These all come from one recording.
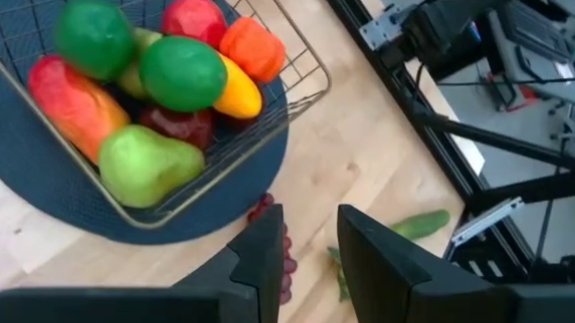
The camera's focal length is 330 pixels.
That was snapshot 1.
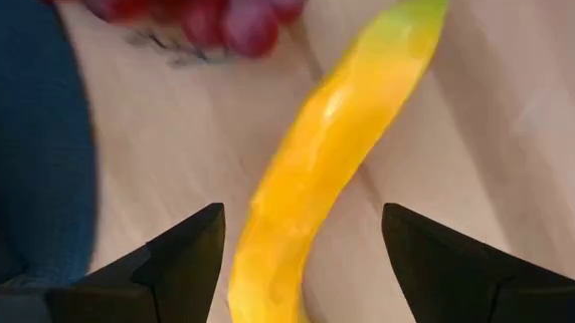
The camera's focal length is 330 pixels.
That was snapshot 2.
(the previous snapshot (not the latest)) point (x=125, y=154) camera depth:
25.8 cm
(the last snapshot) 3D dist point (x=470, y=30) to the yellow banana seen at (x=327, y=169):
8.6 cm
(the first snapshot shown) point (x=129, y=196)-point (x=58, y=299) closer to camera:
point (x=58, y=299)
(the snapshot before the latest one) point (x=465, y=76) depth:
285.3 cm
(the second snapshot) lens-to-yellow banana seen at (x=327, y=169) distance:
11.8 cm
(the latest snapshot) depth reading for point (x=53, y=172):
16.6 cm
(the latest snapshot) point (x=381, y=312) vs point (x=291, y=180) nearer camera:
point (x=291, y=180)
